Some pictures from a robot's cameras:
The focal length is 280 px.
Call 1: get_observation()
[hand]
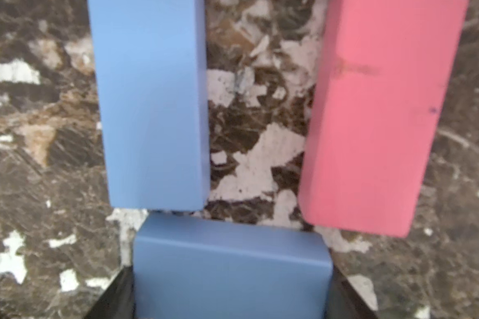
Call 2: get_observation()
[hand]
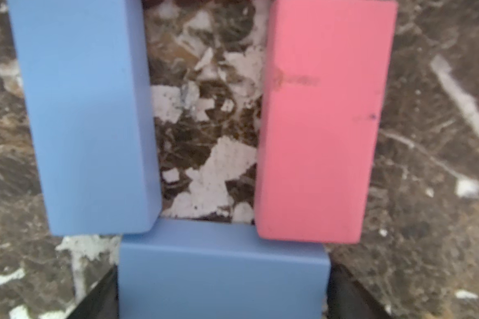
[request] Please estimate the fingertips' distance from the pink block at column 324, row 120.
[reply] around 2.4in
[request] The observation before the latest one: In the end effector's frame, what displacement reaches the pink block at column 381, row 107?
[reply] right 1.5in, up 2.3in, forward 0.1in
